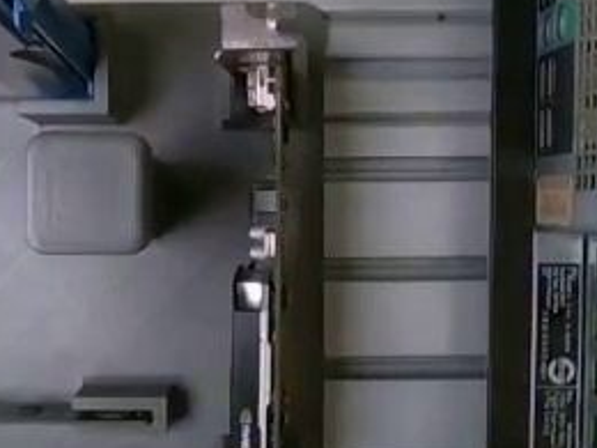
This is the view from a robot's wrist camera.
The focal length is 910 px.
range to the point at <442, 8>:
14.2 inches
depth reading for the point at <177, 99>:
13.7 inches
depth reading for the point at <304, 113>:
13.8 inches
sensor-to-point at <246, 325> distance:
11.0 inches
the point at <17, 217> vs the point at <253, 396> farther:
the point at <17, 217>
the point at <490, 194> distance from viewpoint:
14.3 inches
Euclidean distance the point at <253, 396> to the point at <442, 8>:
6.9 inches
